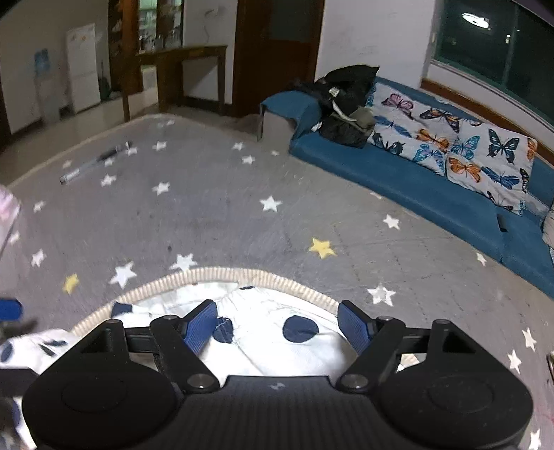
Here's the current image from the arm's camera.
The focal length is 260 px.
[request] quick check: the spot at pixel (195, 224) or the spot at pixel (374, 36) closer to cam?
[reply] The spot at pixel (195, 224) is in front.
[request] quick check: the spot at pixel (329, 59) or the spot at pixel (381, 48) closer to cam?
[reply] The spot at pixel (381, 48) is in front.
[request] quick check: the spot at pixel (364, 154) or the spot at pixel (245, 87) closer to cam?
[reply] The spot at pixel (364, 154) is in front.
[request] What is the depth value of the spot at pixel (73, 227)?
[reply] 0.8 feet from the camera.
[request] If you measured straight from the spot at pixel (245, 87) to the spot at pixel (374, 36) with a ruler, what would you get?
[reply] That's roughly 4.1 feet.
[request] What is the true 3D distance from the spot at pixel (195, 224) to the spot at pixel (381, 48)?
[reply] They're about 5.9 feet apart.
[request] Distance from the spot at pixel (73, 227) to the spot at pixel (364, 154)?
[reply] It's about 4.0 feet.
